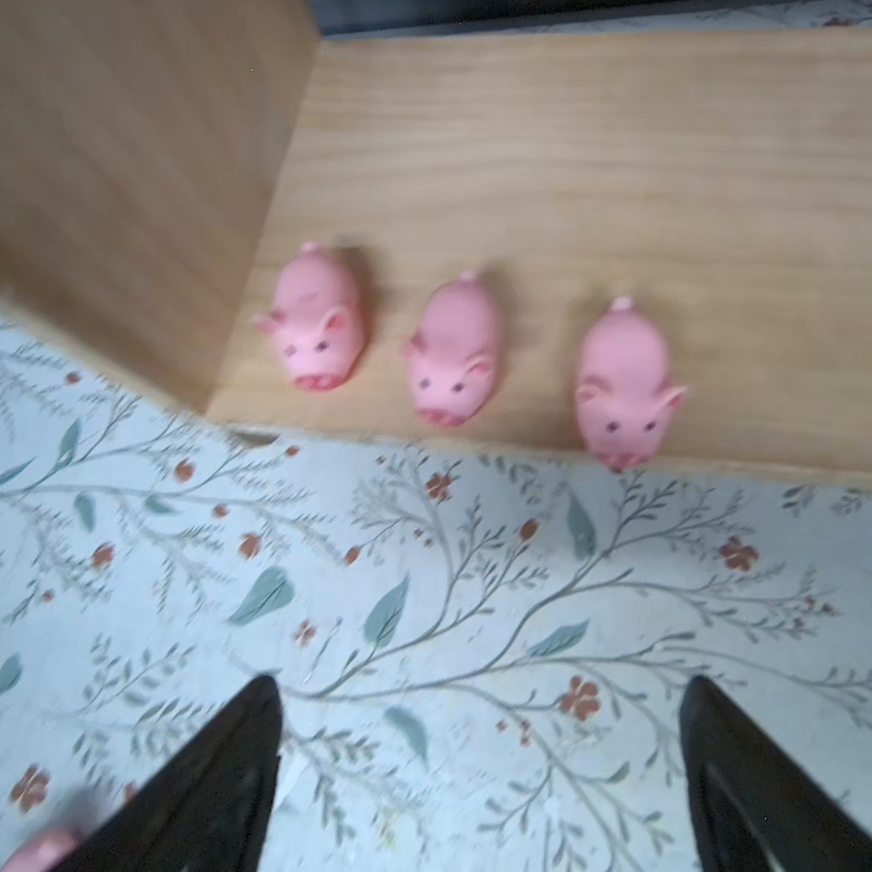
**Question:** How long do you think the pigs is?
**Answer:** ~46 millimeters

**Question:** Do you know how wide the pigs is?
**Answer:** ~30 millimeters

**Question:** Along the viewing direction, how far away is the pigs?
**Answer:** ~162 millimeters

